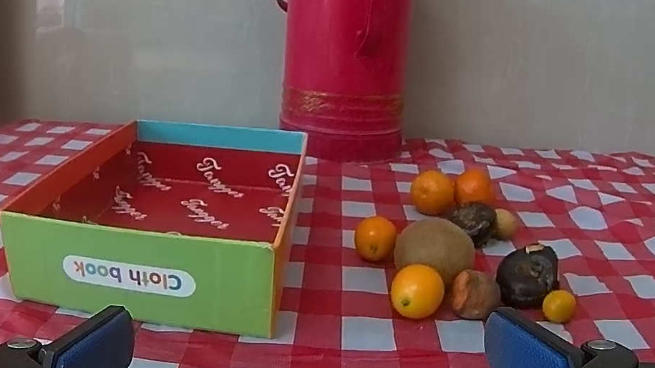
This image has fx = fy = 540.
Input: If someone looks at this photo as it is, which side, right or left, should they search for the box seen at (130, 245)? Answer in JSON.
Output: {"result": "left"}
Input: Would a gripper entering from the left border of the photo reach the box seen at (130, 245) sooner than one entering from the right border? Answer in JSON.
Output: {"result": "yes"}
